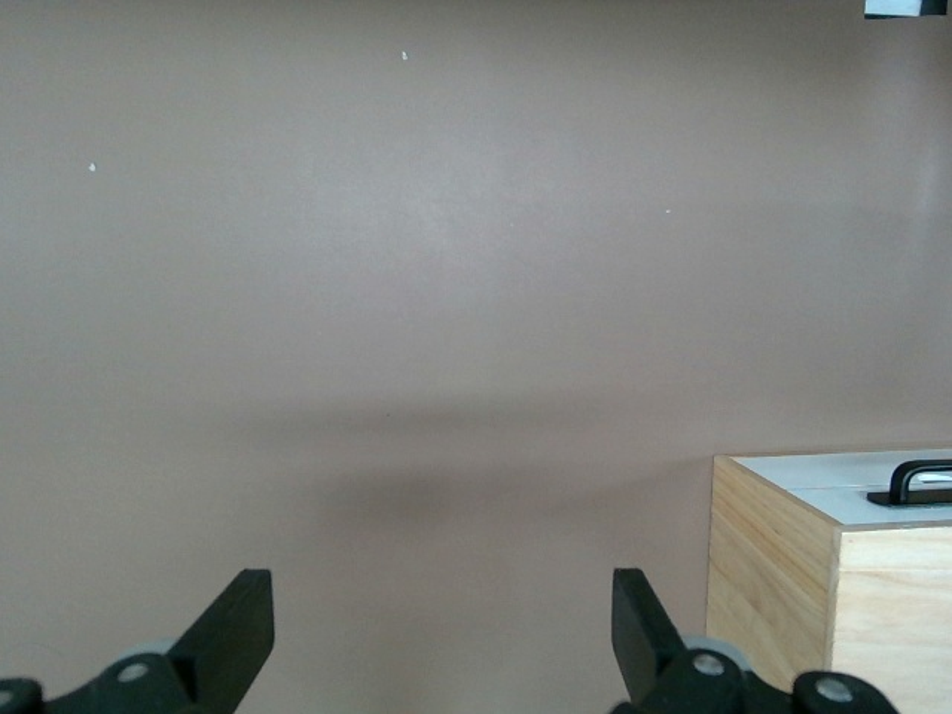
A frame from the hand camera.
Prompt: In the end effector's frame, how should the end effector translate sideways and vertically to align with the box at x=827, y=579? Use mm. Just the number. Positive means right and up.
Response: [+284, -133]

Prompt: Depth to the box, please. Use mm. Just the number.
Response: 450

